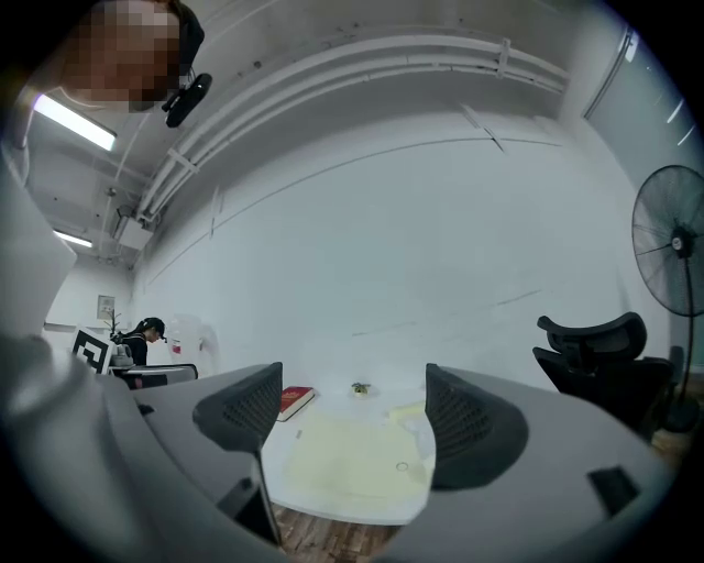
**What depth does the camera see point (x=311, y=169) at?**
Looks like 104.7 cm.

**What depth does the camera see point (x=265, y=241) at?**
Looks like 102.9 cm.

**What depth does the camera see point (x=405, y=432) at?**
Looks like 38.2 cm.

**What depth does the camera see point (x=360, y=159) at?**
Looks like 96.0 cm.

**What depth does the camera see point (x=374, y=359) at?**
Looks like 74.2 cm.

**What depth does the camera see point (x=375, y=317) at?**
Looks like 77.6 cm.

